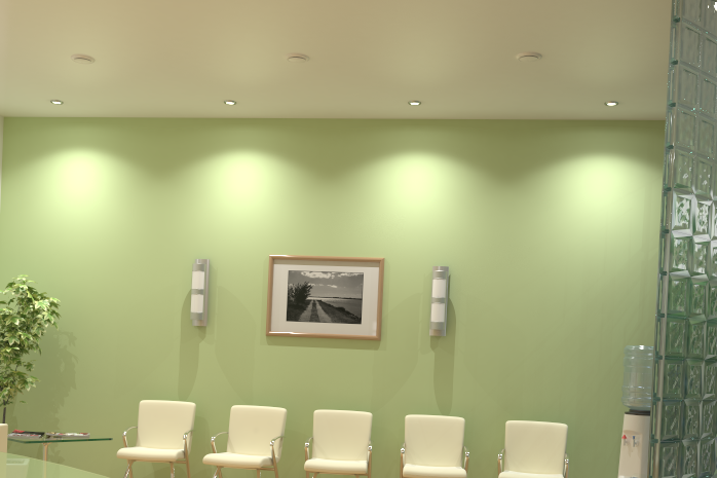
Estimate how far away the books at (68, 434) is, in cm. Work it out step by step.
Edge pixels: (46, 434), (90, 434)
True size: about 34.0 cm
Size in pixels = 90 - 46 = 44 px
Focal length: about 910 px
Depth = focal length * true size / size in pixels = 910 * 34.0 / 44 = 703.2 cm
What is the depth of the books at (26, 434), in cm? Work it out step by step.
Edge pixels: (9, 433), (44, 433)
True size: about 26.9 cm
Size in pixels = 44 - 9 = 35 px
Depth = focal length * true size / size in pixels = 910 * 26.9 / 35 = 699.4 cm
